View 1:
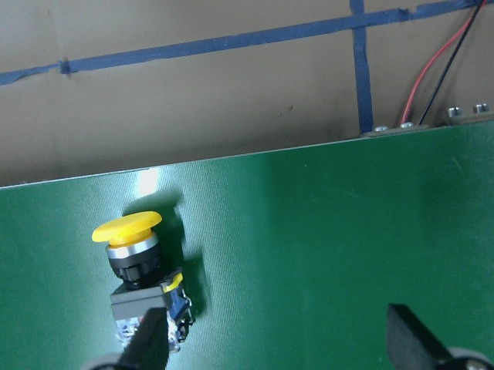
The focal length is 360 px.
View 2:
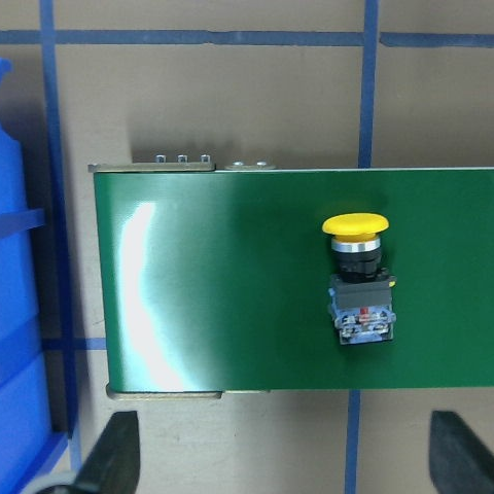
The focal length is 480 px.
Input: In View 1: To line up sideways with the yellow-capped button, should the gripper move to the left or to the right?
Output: left
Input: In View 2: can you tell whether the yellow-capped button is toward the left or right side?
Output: right
